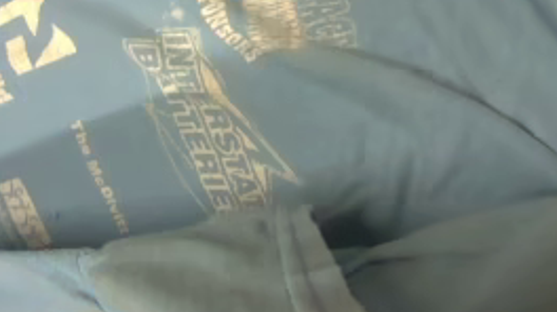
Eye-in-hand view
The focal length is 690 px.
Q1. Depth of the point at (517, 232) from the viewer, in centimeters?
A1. 27.1 centimeters.

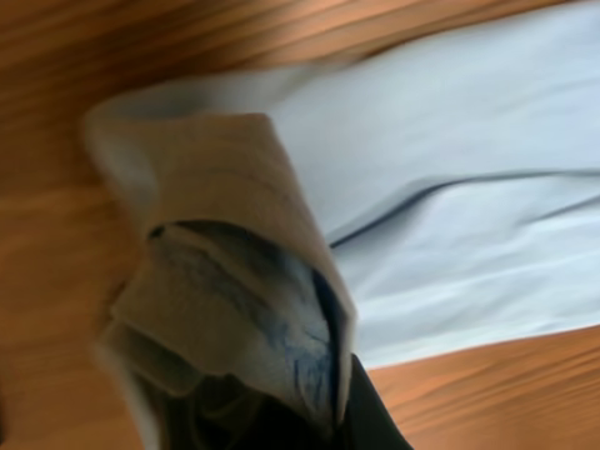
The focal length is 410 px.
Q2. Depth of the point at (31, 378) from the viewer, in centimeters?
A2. 21.0 centimeters.

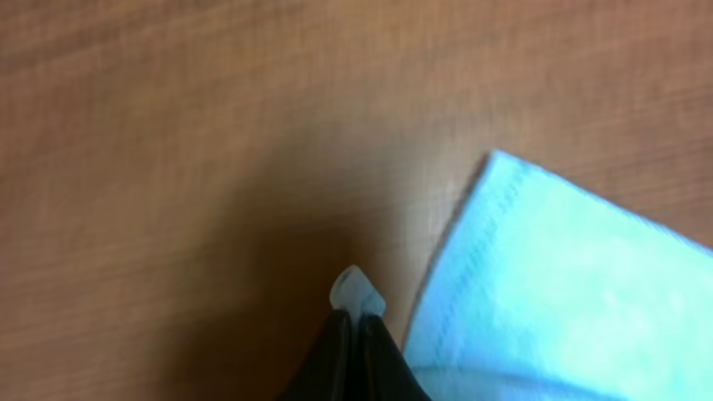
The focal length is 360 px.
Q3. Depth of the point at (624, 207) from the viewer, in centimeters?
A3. 10.3 centimeters.

